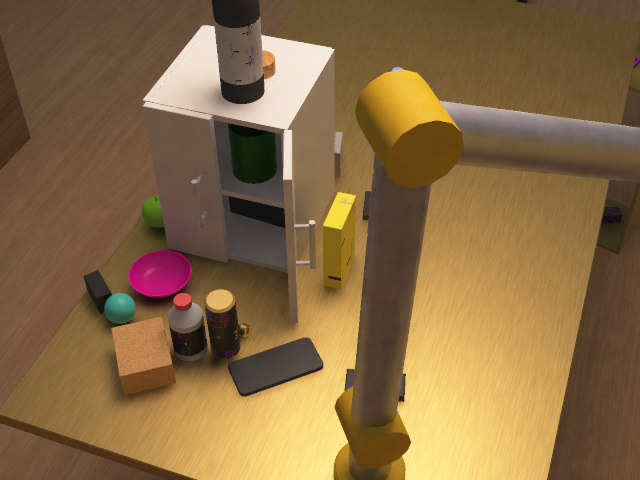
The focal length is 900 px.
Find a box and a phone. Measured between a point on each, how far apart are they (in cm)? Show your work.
Box: at (143, 356), depth ~ 154.8 cm
Phone: at (275, 366), depth ~ 158.8 cm
Difference across the image ~ 22.5 cm
Depth difference = 158.8 - 154.8 = 4.0 cm
Distance = sqrt(difference across the image**2 + depth difference**2) = sqrt(22.5**2 + 4.0**2) = 22.9 cm
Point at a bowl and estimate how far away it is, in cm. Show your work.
Position in the image: (160, 273)
Edge pixels: (130, 283), (189, 264)
Apparent span = sqrt((189 - 130)**2 + (283 - 264)**2) = 62 px
Actual span ~ 11.7 cm
Distance = focal length * actual span / apparent span = 900 * 11.7 / 62 = 169.8 cm
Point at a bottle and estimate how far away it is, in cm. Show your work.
Position in the image: (187, 328)
Edge pixels: (170, 330), (203, 323)
Apparent span = sqrt((203 - 170)**2 + (330 - 323)**2) = 34 px
Actual span ~ 5.8 cm
Distance = focal length * actual span / apparent span = 900 * 5.8 / 34 = 153.5 cm
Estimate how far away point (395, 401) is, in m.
1.258
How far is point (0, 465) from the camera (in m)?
2.484
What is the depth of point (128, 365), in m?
1.535
